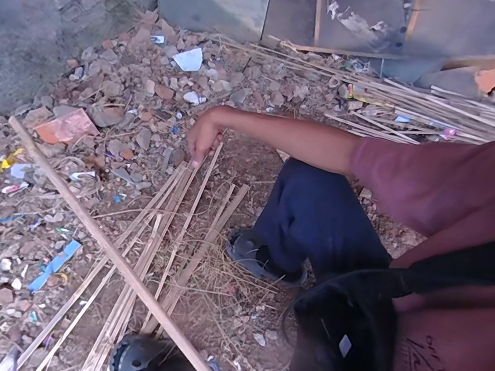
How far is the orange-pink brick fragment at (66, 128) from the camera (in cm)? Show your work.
Opposite edges: (43, 140), (91, 120)
Real span ≈ 21.8 cm
Apparent span = √((91 − 43)² + (140 − 120)²) = 52 px
Focal length ≈ 270 px
Depth = focal length × real span ÷ apparent span = 270 × 21.8 ÷ 52 = 113.2 cm
